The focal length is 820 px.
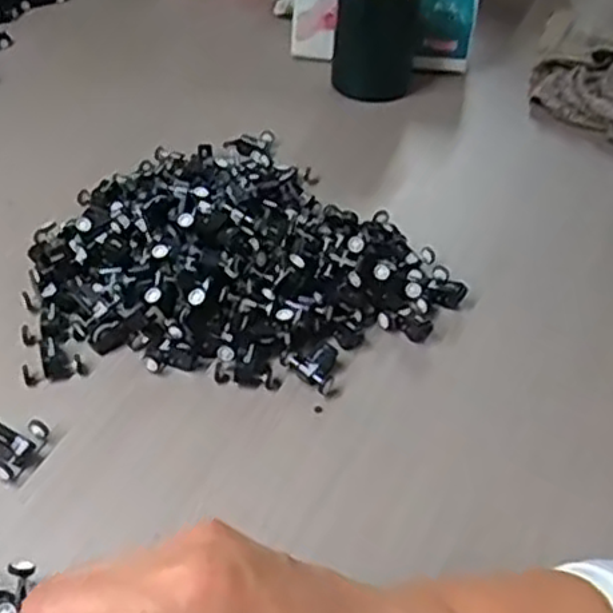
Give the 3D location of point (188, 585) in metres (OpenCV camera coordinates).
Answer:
(-0.031, 0.073, 0.215)

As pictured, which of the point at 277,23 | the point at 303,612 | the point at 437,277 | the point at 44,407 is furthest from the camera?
the point at 277,23

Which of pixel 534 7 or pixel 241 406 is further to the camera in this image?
pixel 534 7

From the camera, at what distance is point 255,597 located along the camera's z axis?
0.222 metres

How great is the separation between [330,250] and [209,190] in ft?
0.329

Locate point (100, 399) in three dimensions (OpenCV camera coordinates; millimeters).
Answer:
(-110, 50, 433)

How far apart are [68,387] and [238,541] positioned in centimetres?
22.2

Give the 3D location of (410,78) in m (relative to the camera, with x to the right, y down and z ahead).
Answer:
(0.092, -0.203, 0.725)

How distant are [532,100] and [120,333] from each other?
41.8 cm

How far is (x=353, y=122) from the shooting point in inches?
28.88

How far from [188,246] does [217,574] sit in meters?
0.288

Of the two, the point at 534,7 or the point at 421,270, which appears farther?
the point at 534,7

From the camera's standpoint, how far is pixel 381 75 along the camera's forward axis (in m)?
0.707

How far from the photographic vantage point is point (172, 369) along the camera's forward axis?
1.472 ft

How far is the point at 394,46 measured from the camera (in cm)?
69.6

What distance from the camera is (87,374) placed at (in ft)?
1.461

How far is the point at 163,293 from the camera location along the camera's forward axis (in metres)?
0.451

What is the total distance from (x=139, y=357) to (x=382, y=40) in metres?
0.379

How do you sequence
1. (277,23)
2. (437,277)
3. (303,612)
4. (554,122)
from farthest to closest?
(277,23) > (554,122) > (437,277) > (303,612)

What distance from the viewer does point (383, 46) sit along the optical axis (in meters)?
0.691

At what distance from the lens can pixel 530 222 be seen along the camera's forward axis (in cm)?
71.7

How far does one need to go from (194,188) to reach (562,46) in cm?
37.0

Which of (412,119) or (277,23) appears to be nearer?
(412,119)
